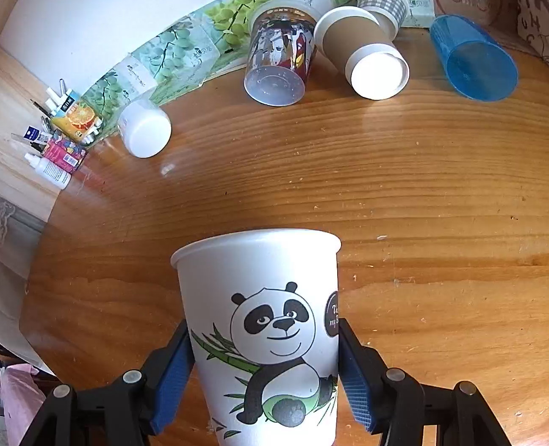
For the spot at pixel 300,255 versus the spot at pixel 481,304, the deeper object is the spot at pixel 481,304.
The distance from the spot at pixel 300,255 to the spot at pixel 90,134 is 23.7 in.
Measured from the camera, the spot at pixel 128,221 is 10.0 in away.
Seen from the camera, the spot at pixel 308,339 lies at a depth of 3.1 in.
